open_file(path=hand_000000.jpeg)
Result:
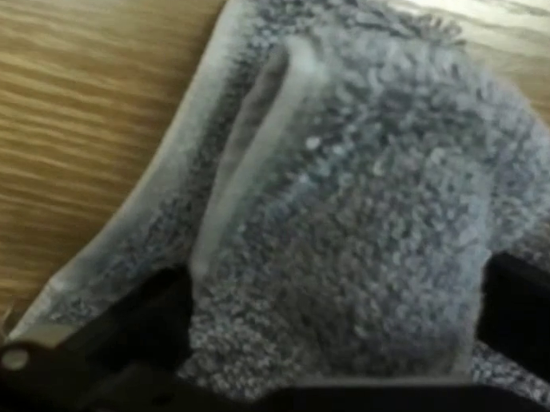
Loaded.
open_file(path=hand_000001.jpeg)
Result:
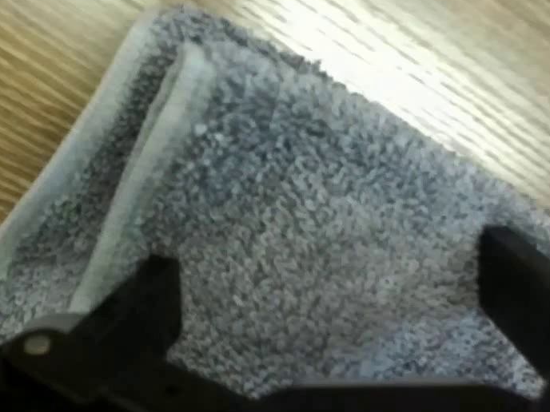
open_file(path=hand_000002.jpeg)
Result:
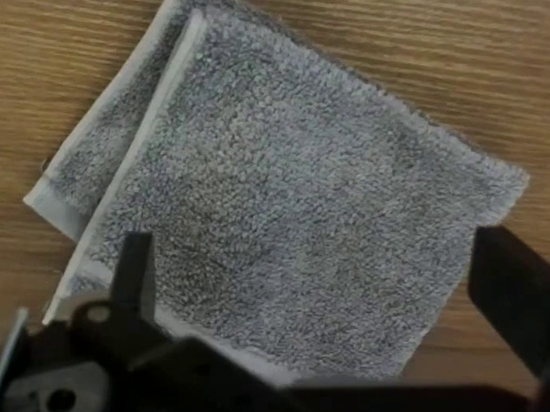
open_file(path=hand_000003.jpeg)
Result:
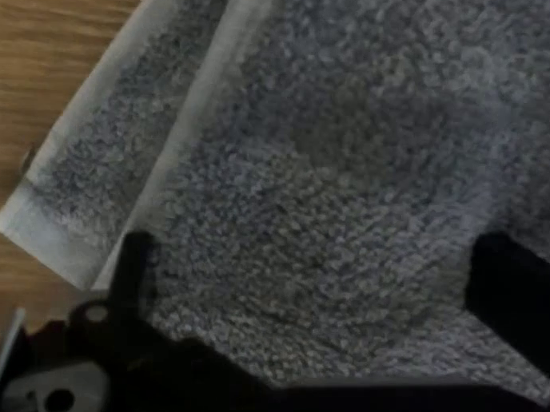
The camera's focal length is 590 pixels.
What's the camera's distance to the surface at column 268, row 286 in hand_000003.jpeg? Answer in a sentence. It's about 16.6 cm away.
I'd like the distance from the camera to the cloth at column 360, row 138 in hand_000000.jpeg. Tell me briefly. 13.3 cm or so.
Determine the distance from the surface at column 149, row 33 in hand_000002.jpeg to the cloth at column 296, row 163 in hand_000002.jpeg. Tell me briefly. Roughly 8.9 cm.
